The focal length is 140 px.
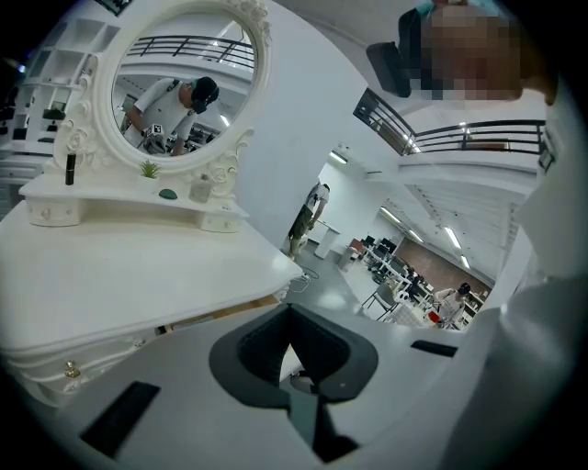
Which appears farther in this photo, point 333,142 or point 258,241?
point 333,142

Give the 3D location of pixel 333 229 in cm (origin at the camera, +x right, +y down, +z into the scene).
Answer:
(89.3, -12.2, 289.3)

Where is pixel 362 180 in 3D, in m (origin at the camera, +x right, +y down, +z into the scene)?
(1.838, -1.428, 3.272)

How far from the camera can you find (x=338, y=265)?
3.626 metres

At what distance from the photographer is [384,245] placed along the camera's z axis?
177.25 inches

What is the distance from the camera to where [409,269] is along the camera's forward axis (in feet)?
13.048

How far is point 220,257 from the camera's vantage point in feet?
1.224

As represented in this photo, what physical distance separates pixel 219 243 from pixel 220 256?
0.223 ft

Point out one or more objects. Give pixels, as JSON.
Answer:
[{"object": "oval mirror", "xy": [183, 83]}]

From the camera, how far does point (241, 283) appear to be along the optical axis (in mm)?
327

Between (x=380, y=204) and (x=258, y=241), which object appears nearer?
(x=258, y=241)

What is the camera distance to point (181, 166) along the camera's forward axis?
0.349 meters

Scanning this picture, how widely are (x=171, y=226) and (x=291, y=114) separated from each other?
80.1cm

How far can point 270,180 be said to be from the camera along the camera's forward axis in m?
0.762

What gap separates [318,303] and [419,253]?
4718 millimetres

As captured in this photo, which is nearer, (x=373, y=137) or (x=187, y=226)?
(x=187, y=226)

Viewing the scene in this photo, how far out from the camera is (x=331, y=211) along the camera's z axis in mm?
3452

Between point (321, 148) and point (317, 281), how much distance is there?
2.004m
